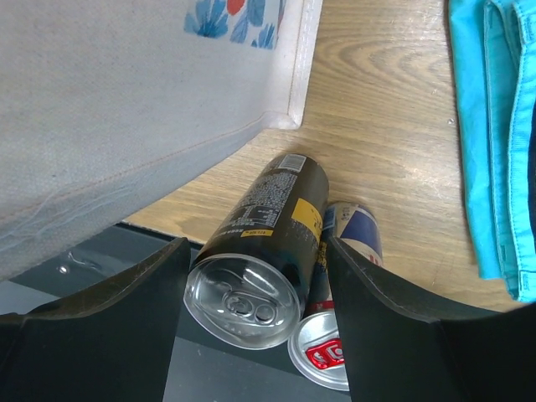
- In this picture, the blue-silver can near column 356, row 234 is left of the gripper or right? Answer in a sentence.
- In this image, the blue-silver can near column 356, row 234 sits on the gripper's right.
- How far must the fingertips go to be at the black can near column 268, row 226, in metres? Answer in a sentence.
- The black can near column 268, row 226 is located 0.014 metres from the end effector's fingertips.
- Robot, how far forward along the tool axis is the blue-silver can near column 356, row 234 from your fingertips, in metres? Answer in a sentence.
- In the pointing direction, the distance still to close between the jaws and the blue-silver can near column 356, row 234 is 0.040 metres.
